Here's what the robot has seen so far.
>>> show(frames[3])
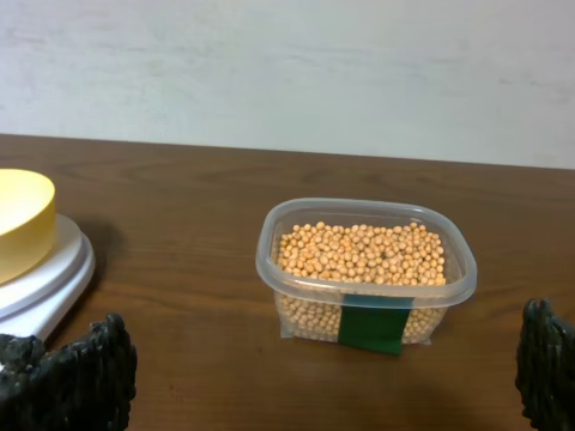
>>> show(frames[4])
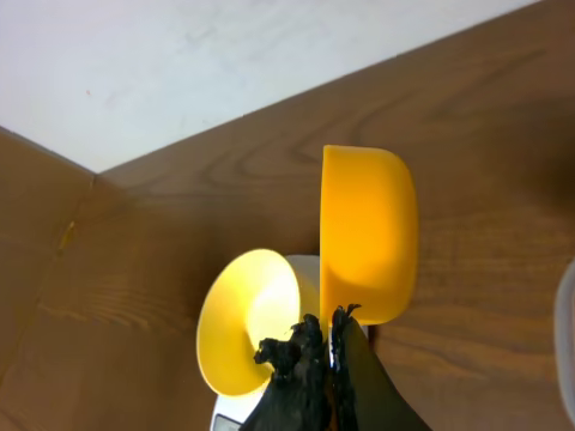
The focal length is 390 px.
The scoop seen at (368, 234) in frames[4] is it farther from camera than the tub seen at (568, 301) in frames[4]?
No.

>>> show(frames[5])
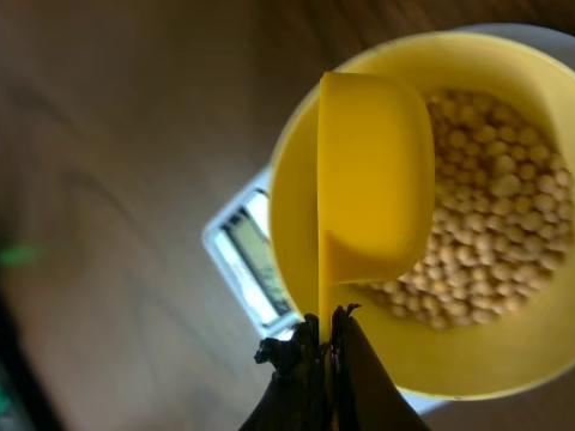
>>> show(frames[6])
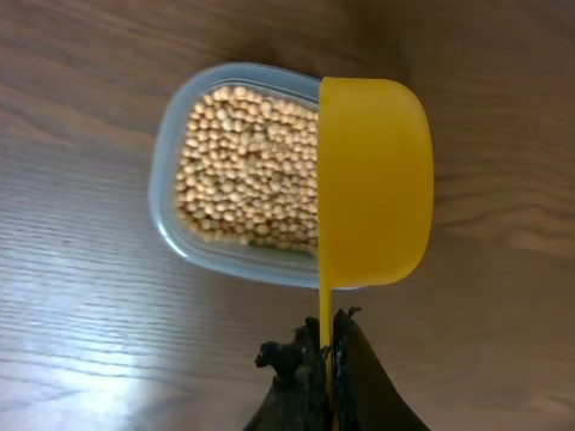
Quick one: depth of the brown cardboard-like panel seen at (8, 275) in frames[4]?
91.1 cm or so.

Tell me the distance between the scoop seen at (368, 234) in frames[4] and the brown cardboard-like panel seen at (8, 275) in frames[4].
roughly 103.6 cm

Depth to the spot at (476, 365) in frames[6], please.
Maybe 38.9 cm.

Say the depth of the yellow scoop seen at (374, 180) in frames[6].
9.3 cm.

